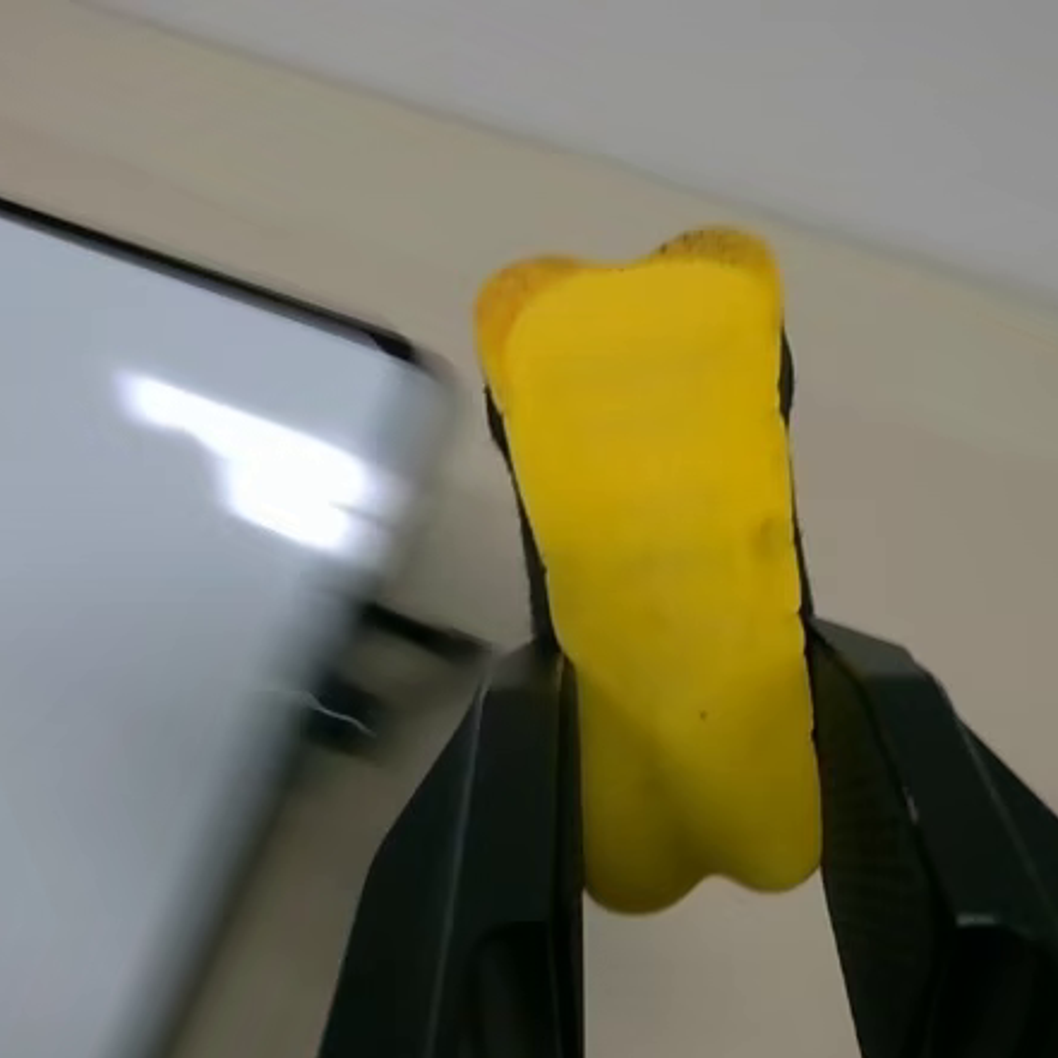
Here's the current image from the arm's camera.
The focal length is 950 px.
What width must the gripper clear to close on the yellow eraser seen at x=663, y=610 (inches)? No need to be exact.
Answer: Approx. 1 inch.
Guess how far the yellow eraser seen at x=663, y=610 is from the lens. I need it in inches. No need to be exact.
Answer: Approx. 4 inches.
